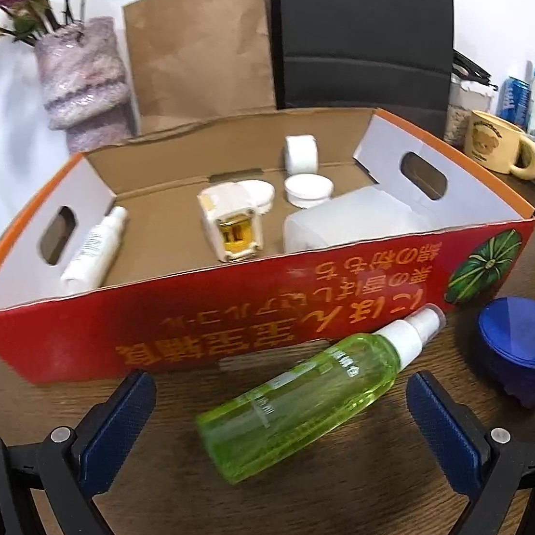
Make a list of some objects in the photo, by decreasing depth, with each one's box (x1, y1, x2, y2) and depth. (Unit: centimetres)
- white plastic container: [285, 134, 319, 176]; 25.6 cm
- white round lid: [285, 174, 334, 208]; 24.0 cm
- white round lid: [237, 179, 275, 214]; 23.9 cm
- white plastic container: [284, 186, 437, 253]; 17.1 cm
- small white bottle: [61, 206, 127, 295]; 16.9 cm
- clear glass bottle: [197, 305, 445, 483]; 9.6 cm

